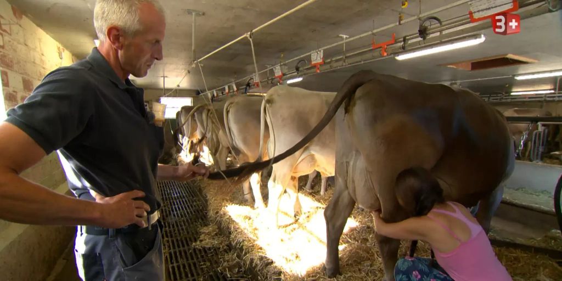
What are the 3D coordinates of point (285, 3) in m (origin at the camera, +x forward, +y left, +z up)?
(3.87, -0.06, 1.89)

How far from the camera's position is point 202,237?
3787mm

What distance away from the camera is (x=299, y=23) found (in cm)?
480

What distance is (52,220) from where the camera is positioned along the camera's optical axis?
0.75 m

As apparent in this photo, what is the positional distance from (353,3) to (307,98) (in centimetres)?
171

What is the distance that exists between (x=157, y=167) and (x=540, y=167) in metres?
5.67

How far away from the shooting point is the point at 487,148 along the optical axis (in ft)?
7.28

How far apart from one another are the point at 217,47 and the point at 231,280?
5.12 m

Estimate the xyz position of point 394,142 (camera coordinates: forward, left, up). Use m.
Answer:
(1.84, -0.74, -0.02)

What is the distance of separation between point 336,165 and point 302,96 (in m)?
1.14

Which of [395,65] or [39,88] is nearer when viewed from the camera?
[39,88]

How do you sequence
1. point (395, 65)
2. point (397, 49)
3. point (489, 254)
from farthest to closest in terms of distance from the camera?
point (395, 65)
point (397, 49)
point (489, 254)

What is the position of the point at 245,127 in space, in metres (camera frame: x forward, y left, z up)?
(4.55, 0.57, 0.22)

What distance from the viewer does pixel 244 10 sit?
4.20 m

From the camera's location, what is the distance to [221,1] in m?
3.93

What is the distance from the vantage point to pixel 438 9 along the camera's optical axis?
3213mm

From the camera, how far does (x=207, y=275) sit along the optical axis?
2926mm

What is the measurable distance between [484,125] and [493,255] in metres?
1.07

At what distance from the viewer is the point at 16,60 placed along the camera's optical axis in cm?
328

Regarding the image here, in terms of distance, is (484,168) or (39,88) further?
(484,168)

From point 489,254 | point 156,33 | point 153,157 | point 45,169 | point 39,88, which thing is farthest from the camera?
point 45,169

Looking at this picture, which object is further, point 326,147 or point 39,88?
point 326,147

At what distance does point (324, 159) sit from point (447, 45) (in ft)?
7.86
